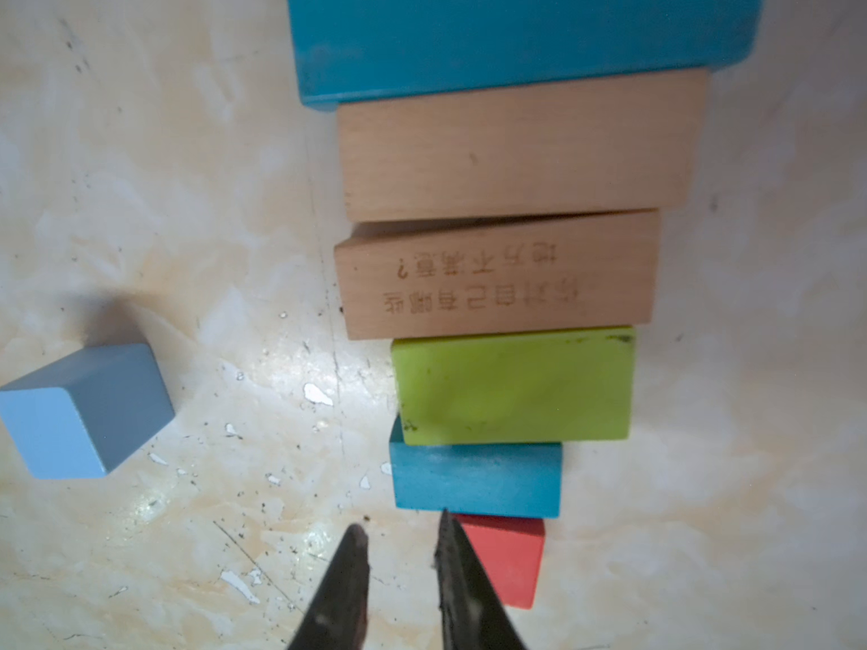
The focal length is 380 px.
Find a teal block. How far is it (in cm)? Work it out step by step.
Pixel: (499, 479)
Opposite edges: (391, 462), (561, 476)
Apparent size = sqrt((561 - 391)^2 + (476 - 462)^2) = 171 px
True size ≈ 5.0 cm
Depth = focal length * true size / apparent size = 380 * 5.0 / 171 = 11.1 cm
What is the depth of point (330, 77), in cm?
8.4
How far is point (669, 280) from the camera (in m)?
0.100
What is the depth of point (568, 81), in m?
0.078
